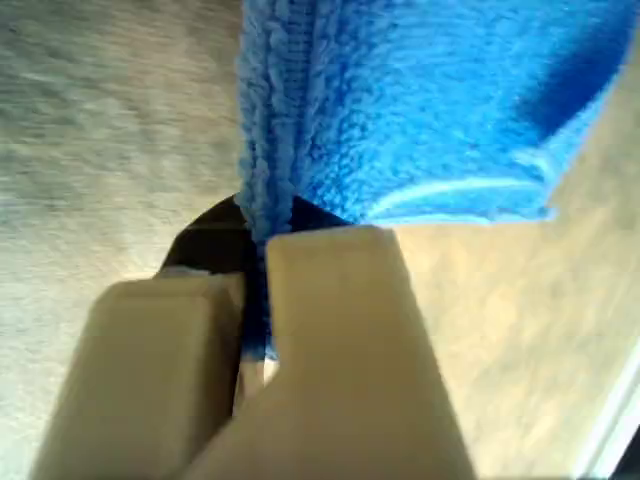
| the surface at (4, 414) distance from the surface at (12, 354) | 17mm |
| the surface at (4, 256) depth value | 110mm |
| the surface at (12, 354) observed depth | 120mm |
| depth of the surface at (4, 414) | 125mm |
